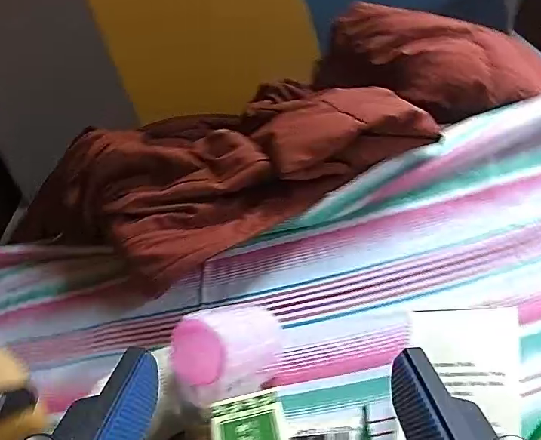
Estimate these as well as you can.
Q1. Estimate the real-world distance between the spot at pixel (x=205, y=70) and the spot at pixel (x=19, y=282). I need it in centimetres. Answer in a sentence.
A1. The Euclidean distance from the spot at pixel (x=205, y=70) to the spot at pixel (x=19, y=282) measures 56 cm.

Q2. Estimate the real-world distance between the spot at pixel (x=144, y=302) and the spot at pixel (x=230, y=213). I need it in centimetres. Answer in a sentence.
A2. The Euclidean distance from the spot at pixel (x=144, y=302) to the spot at pixel (x=230, y=213) measures 9 cm.

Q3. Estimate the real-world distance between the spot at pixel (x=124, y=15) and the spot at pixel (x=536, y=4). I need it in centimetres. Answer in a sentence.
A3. The Euclidean distance from the spot at pixel (x=124, y=15) to the spot at pixel (x=536, y=4) measures 100 cm.

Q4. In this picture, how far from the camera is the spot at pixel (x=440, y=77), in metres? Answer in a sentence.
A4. The distance from the camera to the spot at pixel (x=440, y=77) is 0.47 m.

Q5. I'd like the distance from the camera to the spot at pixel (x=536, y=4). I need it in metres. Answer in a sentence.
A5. Relative to the camera, the spot at pixel (x=536, y=4) sits at a depth of 0.98 m.

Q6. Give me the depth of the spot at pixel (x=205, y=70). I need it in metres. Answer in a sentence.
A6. The estimated depth of the spot at pixel (x=205, y=70) from the camera is 0.84 m.

